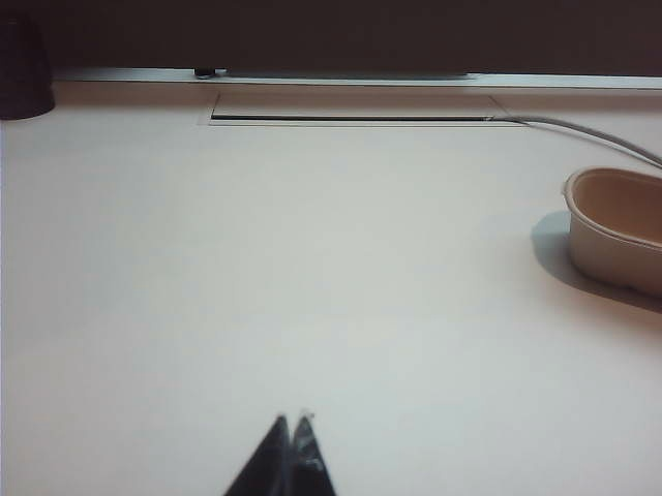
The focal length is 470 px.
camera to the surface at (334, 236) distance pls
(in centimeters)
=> 37.4
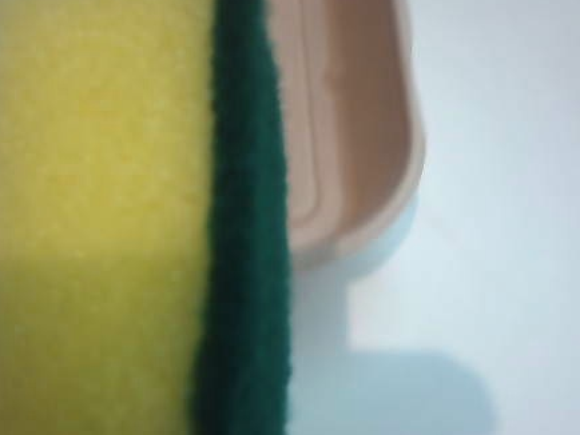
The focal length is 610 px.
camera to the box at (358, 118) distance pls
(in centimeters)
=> 23.7
